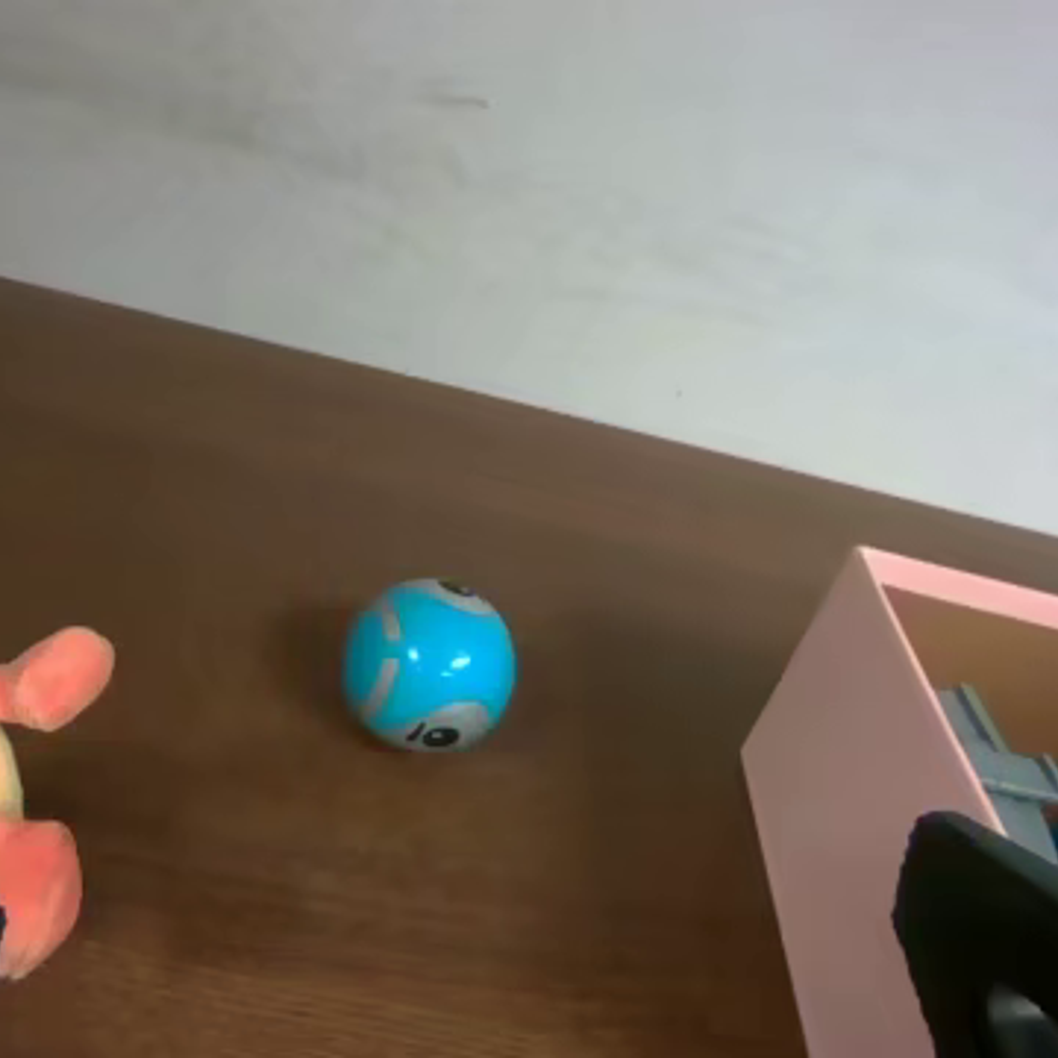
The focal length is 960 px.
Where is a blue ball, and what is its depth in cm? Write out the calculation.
Pixel: (430, 674)
Edge pixels: (429, 580), (429, 750)
Size in pixels = 750 − 580 = 170 px
True size ≈ 5.7 cm
Distance = focal length × true size ÷ size in pixels = 960 × 5.7 ÷ 170 = 32.2 cm
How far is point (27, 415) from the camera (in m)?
0.472
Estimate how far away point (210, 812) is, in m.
0.300
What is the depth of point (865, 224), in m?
0.559
